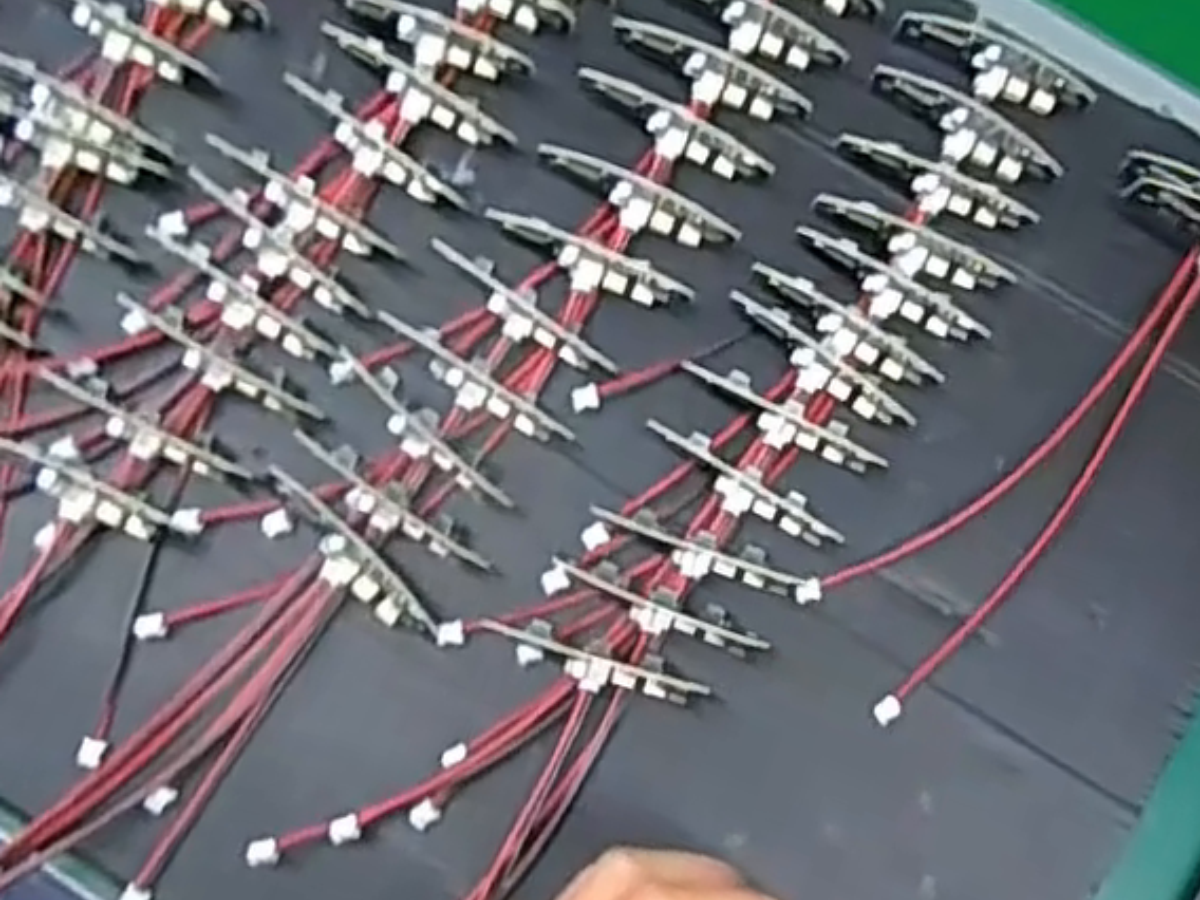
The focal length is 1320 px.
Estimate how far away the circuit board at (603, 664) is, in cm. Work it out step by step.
Opposite edges: (478, 620), (700, 700)
Physical span ≈ 6.6 cm
Apparent span = sqrt((700 - 478)^2 + (700 - 620)^2) = 236 px
Distance = focal length * physical span / apparent span = 1320 * 6.6 / 236 = 36.9 cm
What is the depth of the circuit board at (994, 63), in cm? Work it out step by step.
Opposite edges: (909, 10), (1078, 110)
Physical span ≈ 6.1 cm
Apparent span = sqrt((1078 - 909)^2 + (110 - 10)^2) = 196 px
Distance = focal length * physical span / apparent span = 1320 * 6.1 / 196 = 41.1 cm
